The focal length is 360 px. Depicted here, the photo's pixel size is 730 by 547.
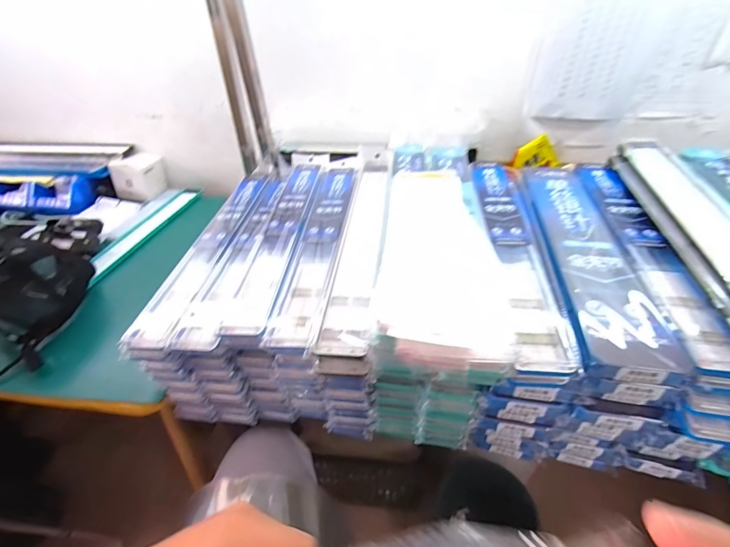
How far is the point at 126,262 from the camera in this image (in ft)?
2.523

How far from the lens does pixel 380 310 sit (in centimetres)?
38.8

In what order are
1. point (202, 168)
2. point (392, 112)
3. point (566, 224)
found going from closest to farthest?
point (566, 224), point (392, 112), point (202, 168)

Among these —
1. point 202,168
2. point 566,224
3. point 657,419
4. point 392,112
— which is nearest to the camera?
point 657,419

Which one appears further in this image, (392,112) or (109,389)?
(392,112)

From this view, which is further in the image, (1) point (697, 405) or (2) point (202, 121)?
(2) point (202, 121)

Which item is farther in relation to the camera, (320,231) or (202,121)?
(202,121)

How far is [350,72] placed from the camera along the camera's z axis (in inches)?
32.58

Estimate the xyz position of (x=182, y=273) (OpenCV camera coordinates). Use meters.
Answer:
(-0.263, 0.000, 0.513)

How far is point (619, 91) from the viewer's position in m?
0.736

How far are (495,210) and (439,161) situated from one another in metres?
0.138

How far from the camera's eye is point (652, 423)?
14.38 inches

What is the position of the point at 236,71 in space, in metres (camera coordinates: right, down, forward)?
(-0.238, -0.375, 0.662)

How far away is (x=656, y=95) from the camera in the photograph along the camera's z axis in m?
0.733

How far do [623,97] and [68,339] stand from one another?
1.177 m

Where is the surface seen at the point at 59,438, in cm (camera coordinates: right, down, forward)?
(-95.6, 51.7, 111.4)

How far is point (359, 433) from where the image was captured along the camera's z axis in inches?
19.42

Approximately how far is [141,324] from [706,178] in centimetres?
78.4

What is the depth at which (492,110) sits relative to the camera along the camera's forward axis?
812 millimetres

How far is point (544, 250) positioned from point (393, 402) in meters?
0.283

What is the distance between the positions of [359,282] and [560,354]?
0.223 meters

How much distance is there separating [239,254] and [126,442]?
1.082 metres

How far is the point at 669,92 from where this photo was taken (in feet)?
2.387
